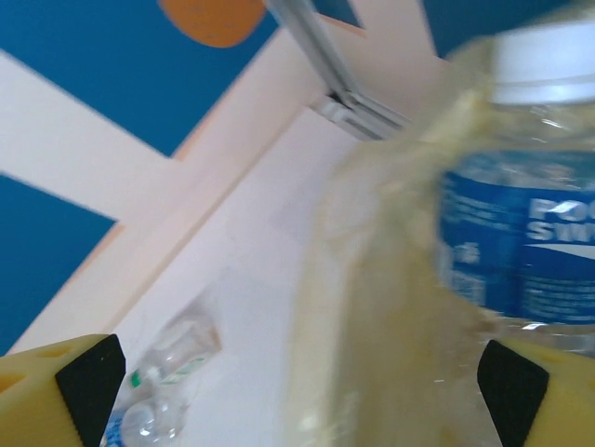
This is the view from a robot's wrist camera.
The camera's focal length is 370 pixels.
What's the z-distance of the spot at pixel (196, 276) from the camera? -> About 23.7 in.
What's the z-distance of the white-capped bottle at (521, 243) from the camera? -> About 4.5 in.
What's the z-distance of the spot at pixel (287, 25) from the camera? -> About 20.3 in.
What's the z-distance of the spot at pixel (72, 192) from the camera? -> About 19.3 in.
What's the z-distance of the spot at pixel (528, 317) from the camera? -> About 4.6 in.
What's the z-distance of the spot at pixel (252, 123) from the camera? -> About 23.0 in.
